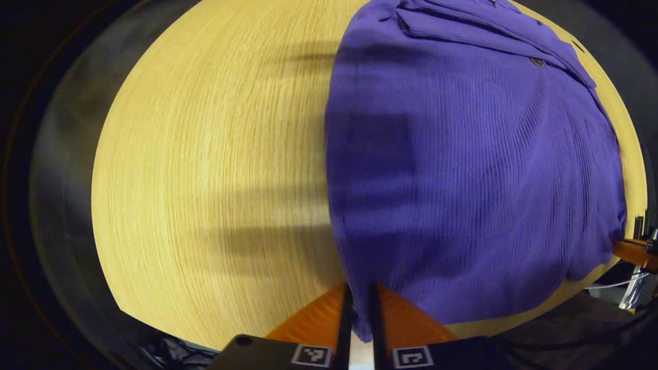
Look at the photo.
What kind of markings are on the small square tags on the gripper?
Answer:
Black-and-white square marker patterns
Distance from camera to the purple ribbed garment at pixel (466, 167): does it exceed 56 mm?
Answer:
yes
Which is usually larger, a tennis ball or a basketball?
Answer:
A basketball is usually larger than a tennis ball.
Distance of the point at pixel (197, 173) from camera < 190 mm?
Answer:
yes
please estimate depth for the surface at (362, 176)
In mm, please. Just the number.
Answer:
139
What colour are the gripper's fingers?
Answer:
The gripper's fingers are orange.
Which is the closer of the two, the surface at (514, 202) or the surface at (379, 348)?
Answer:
surface at (379, 348)
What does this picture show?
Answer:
A wrist or gripper camera looks down at a purple ribbed garment lying on a pale wood-grain surface, with the gripper's fingers at the bottom edge.
